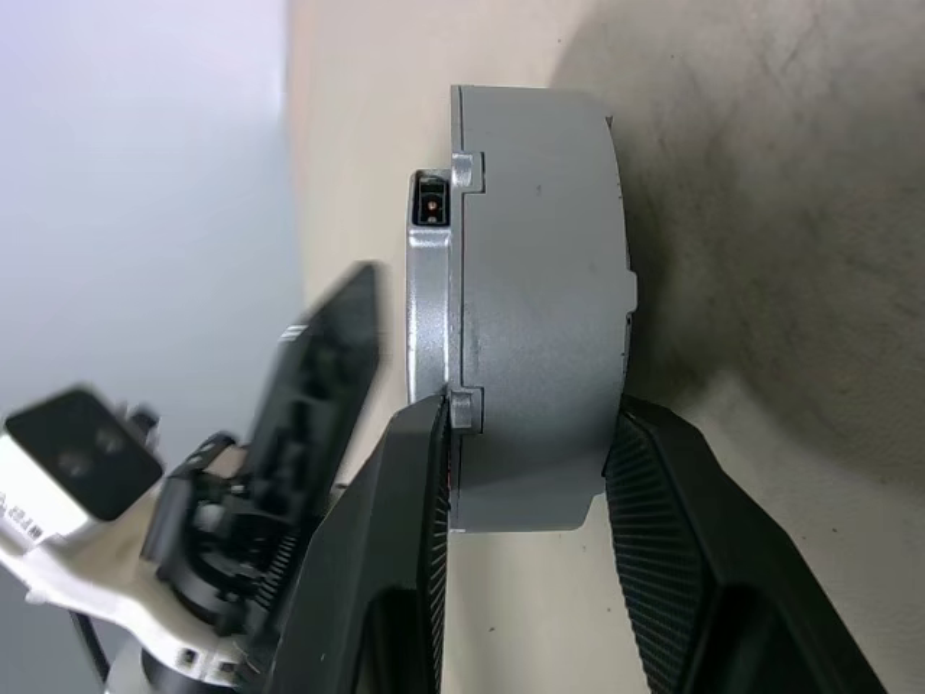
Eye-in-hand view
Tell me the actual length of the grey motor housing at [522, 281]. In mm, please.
77mm.

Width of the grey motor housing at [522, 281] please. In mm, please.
36mm.

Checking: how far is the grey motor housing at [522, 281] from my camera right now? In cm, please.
8.2cm.

